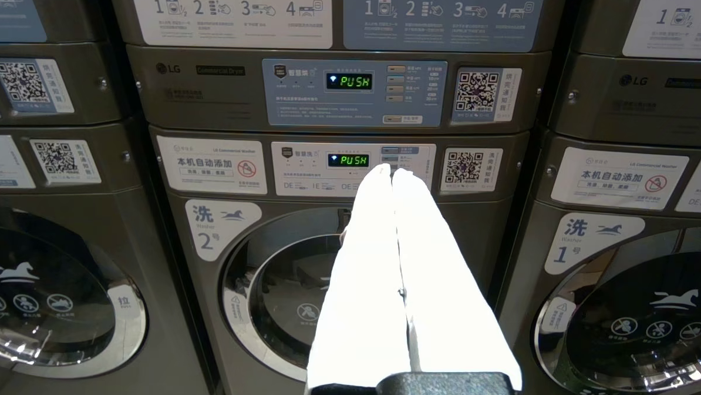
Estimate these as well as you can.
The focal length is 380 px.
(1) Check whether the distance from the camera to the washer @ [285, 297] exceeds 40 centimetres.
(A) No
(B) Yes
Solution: (B)
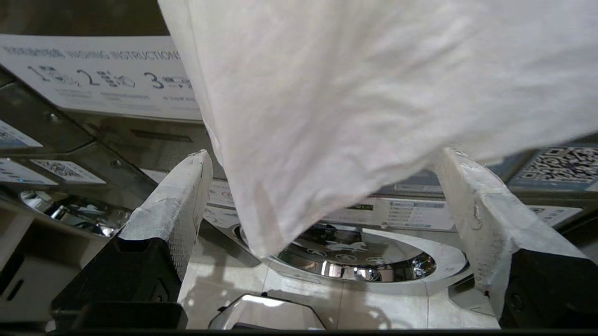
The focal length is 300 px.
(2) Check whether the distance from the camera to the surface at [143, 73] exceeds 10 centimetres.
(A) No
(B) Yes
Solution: (B)
